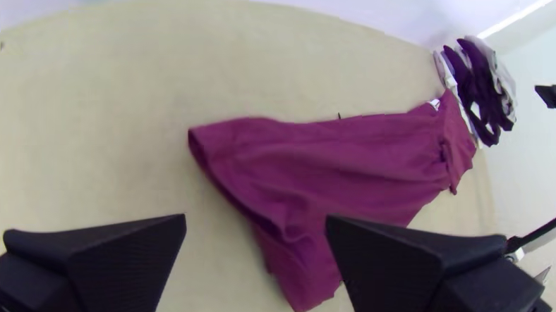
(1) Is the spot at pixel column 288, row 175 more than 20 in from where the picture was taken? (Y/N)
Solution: N
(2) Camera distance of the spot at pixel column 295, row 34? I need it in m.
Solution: The depth is 0.29 m.
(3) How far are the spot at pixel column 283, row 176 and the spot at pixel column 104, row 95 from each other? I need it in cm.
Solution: Straight line: 17 cm.
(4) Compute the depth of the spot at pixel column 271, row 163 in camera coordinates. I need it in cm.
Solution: 21 cm, roughly.
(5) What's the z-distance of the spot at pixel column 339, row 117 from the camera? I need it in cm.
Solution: Around 29 cm.
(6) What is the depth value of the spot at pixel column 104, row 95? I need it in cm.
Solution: Maybe 16 cm.
